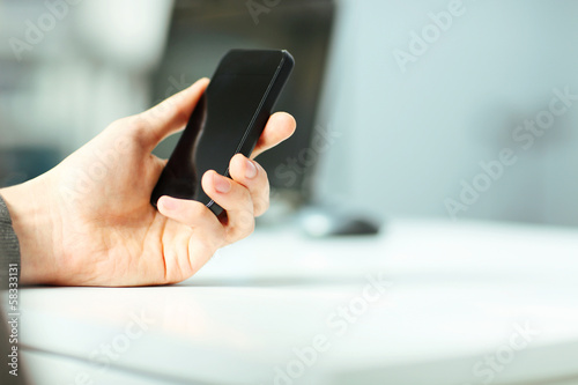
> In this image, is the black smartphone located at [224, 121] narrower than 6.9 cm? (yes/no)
Yes.
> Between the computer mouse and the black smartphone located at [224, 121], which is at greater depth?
The computer mouse.
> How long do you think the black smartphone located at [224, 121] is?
14.0 cm.
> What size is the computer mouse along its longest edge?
9.3 cm.
